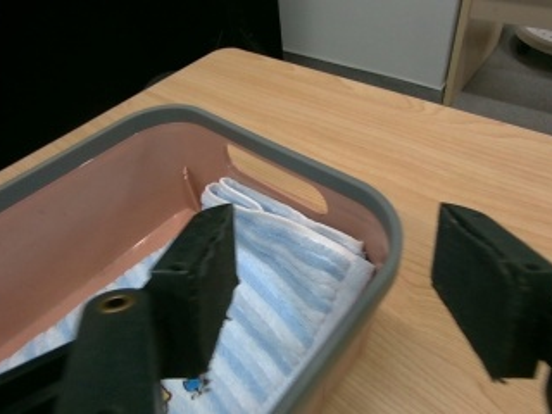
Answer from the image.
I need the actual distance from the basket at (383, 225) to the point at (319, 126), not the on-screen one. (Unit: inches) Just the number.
8.6
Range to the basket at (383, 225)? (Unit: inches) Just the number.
6.4
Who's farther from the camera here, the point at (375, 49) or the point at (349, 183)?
point at (375, 49)
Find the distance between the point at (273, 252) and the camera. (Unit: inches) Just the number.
8.3
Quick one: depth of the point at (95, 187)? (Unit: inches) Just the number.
9.6
